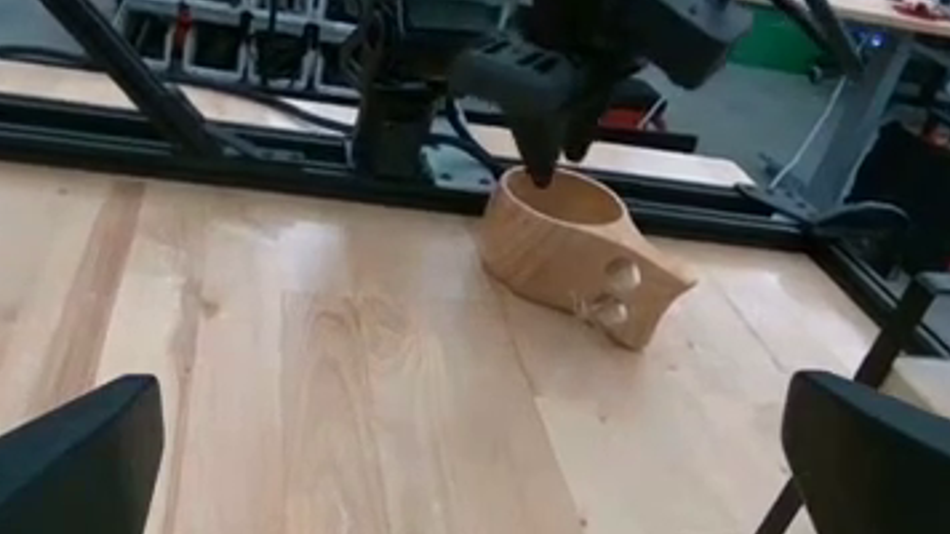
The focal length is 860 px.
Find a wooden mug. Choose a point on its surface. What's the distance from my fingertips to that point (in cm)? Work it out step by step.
Where the fingertips would meet: pixel (471, 406), depth ~ 10.9 cm
Wooden mug: pixel (564, 252), depth ~ 54.0 cm
Forward = object depth - fingertip depth = 54.0 - 10.9 = 43.1 cm
Right of the fingertips ~ 10.0 cm
Down from the fingertips ~ -2.3 cm
Distance = sqrt(forward**2 + right**2 + down**2) = sqrt(43.1**2 + 10.0**2 + (-2.3)**2) = 44.3 cm
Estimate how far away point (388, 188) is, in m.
0.646
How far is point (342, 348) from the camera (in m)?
0.490
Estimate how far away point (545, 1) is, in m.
0.450
